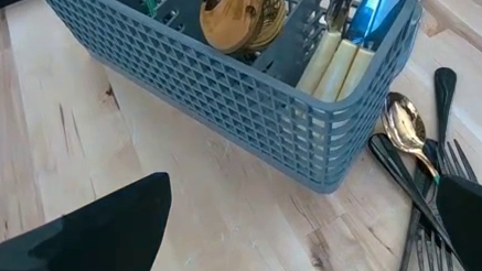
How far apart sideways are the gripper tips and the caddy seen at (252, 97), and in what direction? left by 2.3cm
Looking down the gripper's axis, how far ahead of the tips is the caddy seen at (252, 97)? about 11.0cm
